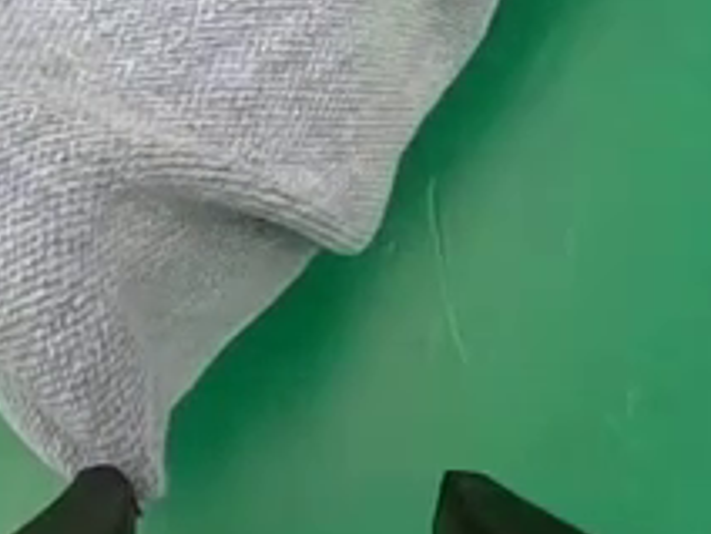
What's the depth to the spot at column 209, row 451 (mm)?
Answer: The depth is 161 millimeters.
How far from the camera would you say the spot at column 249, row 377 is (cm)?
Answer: 16.5 centimeters or so.
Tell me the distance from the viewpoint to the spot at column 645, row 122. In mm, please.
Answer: About 183 millimeters.
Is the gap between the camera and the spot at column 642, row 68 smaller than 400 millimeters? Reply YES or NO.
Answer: YES.
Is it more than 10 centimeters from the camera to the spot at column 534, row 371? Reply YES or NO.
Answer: YES.
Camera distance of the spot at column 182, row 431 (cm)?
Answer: Depth: 16.2 centimeters.
